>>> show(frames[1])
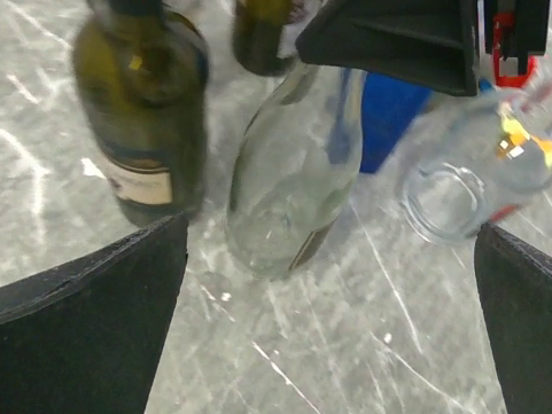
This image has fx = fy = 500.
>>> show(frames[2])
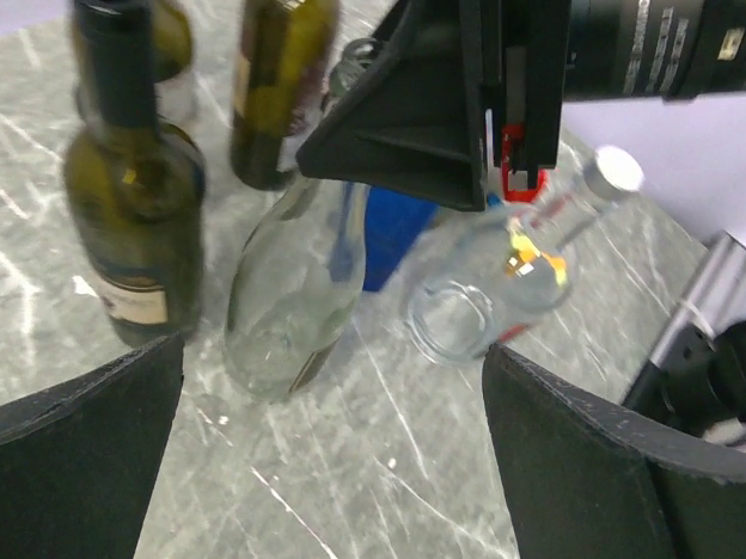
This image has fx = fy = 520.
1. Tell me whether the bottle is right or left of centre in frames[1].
Left.
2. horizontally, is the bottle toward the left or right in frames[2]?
Left.
